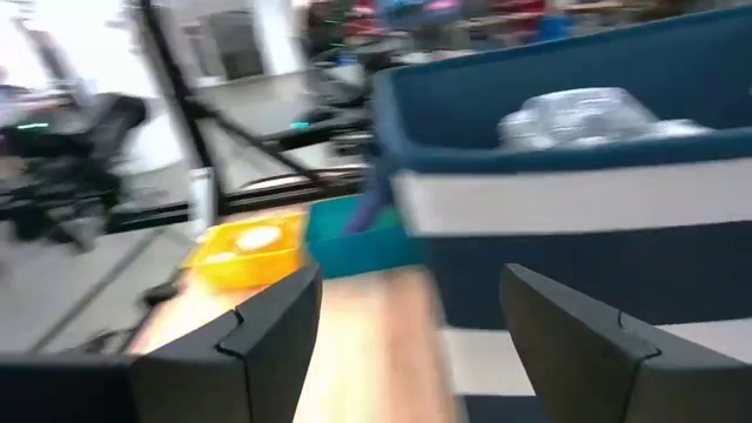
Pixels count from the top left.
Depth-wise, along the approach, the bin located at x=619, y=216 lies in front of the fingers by 2.0 inches.
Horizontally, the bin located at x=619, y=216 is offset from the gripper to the right.
